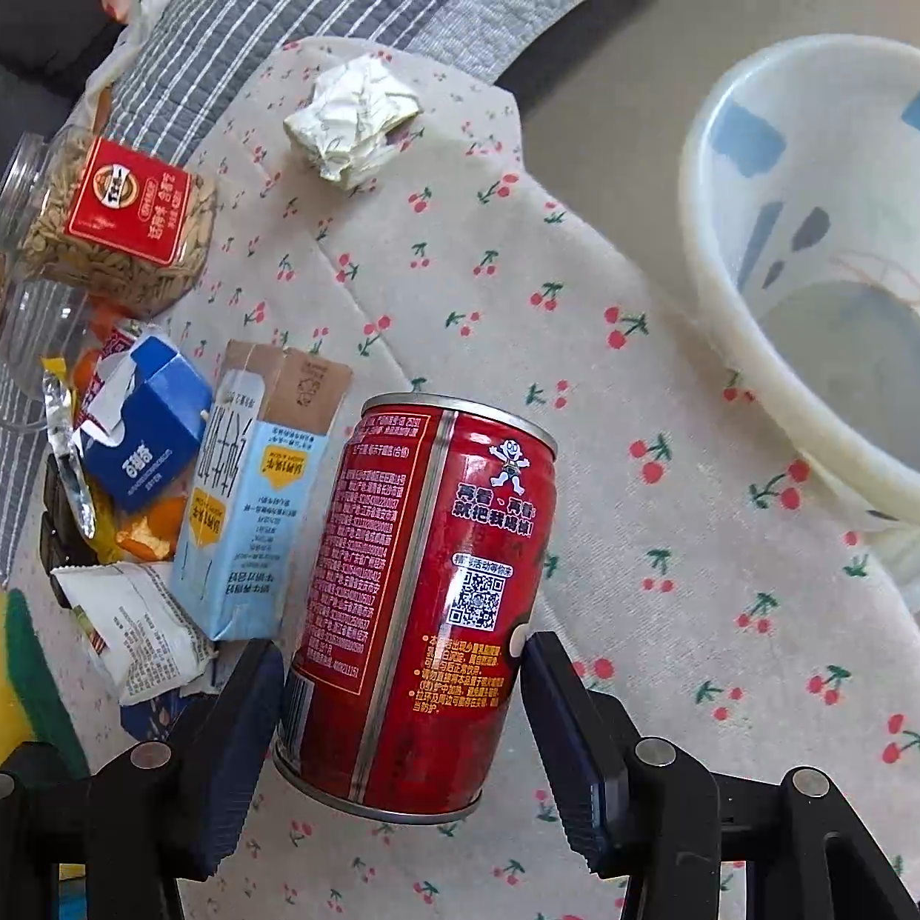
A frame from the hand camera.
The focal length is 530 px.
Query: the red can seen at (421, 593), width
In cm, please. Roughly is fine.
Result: 4 cm
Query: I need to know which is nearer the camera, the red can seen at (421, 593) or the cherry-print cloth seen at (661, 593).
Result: The red can
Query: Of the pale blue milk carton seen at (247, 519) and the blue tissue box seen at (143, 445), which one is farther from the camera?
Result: The blue tissue box
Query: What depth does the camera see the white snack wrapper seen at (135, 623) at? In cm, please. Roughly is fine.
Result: 22 cm
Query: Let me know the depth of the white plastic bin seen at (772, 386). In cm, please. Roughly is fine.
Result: 11 cm
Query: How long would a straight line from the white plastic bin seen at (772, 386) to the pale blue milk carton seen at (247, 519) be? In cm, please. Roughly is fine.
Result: 18 cm
